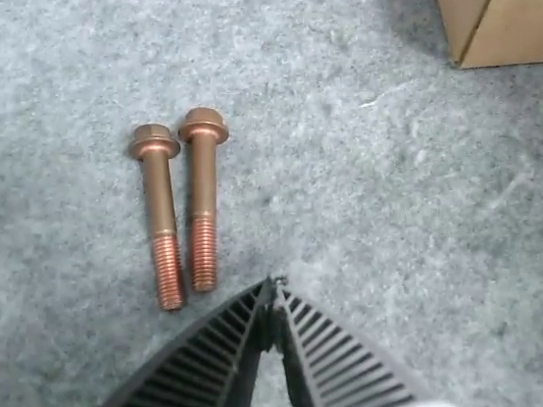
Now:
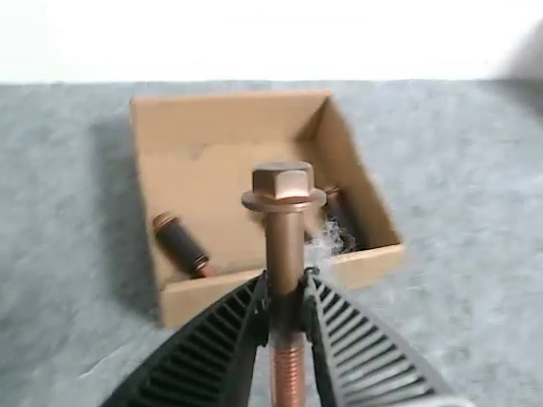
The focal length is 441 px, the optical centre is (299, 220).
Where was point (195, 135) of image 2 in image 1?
out of view
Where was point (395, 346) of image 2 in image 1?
on the gripper
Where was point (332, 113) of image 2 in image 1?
out of view
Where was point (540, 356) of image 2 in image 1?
out of view
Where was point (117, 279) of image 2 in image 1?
[395, 4]
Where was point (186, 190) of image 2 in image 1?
out of view
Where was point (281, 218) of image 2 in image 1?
moved
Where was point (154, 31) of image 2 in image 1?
out of view
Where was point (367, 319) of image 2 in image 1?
on the gripper
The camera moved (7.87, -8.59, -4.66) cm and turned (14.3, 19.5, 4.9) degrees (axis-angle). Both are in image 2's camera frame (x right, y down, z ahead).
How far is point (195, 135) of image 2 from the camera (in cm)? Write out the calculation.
Same point in image 1: out of view, so can't triangulate
Estimated depth ~ 35.4 cm
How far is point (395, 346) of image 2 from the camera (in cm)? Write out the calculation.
Same point in image 1: it moves with the camera, so can't triangulate
Estimated depth ~ 9.5 cm
